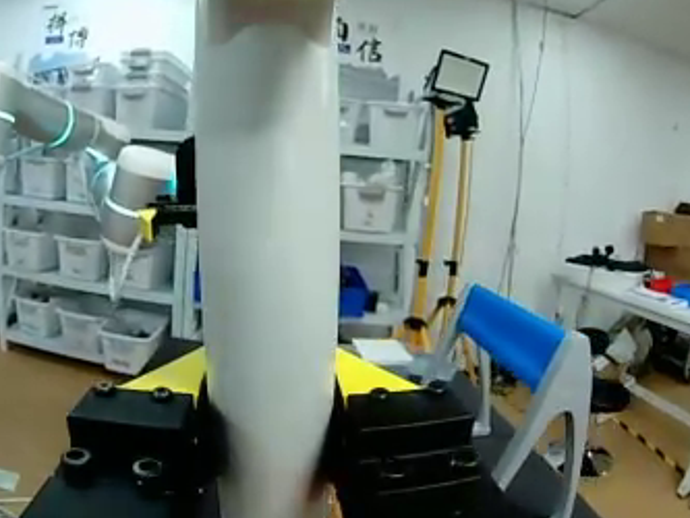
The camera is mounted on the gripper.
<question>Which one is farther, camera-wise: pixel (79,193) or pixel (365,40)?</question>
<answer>Measured from the camera, the farther of pixel (79,193) and pixel (365,40) is pixel (365,40).</answer>
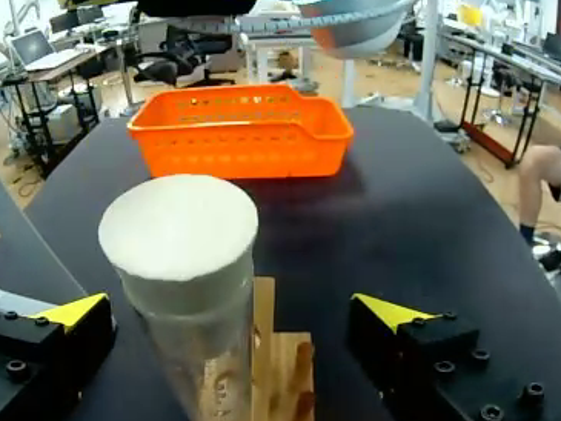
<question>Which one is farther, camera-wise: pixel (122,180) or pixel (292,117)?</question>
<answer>Measured from the camera, the farther of pixel (122,180) and pixel (292,117) is pixel (292,117).</answer>
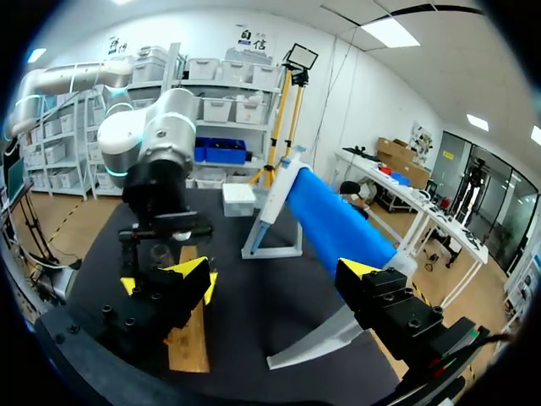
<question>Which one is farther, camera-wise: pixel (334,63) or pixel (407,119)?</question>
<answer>Measured from the camera, the farther of pixel (334,63) and pixel (407,119) is pixel (407,119).</answer>
